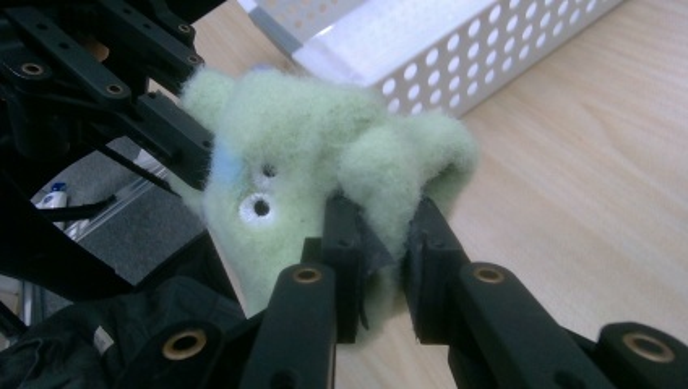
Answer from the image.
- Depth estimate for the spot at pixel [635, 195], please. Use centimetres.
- 19.3 centimetres
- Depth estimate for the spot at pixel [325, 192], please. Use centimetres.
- 9.5 centimetres
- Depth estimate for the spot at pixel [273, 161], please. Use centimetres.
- 9.4 centimetres
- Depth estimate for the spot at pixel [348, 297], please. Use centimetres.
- 7.4 centimetres
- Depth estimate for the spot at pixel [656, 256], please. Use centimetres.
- 17.5 centimetres
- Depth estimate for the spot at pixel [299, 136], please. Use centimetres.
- 9.2 centimetres
